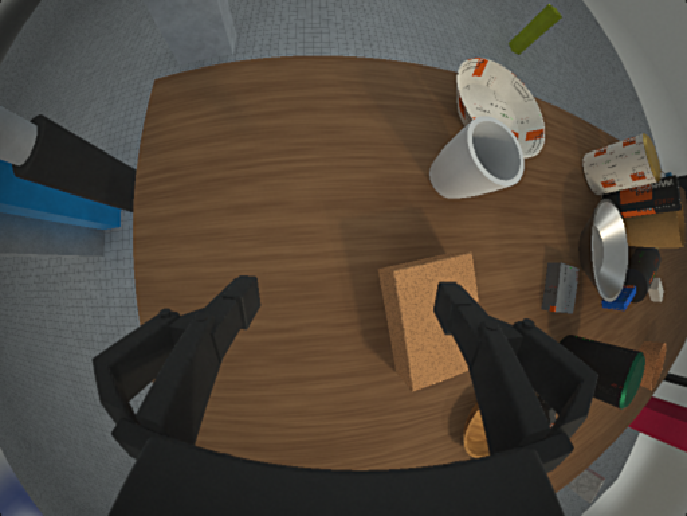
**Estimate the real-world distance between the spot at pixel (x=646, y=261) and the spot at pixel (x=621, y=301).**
roughly 11.2cm

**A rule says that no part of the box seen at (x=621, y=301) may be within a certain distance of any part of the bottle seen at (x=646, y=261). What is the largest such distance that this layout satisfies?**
roughly 1.6cm

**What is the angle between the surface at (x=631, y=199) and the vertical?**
roughly 0°

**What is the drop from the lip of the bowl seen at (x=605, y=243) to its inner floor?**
roughly 3.4cm

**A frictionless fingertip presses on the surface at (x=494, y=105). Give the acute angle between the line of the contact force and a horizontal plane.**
roughly 90°

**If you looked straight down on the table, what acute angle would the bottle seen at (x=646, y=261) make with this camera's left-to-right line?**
roughly 24°

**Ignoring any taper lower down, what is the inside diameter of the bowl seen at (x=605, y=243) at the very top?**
roughly 12.9cm

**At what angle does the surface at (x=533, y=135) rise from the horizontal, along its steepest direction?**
roughly 61°

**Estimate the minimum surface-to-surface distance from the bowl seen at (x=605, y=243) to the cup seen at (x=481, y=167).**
roughly 16.8cm

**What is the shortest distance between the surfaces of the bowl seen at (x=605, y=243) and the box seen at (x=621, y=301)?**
roughly 2.3cm

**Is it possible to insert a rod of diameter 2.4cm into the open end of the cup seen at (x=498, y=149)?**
yep

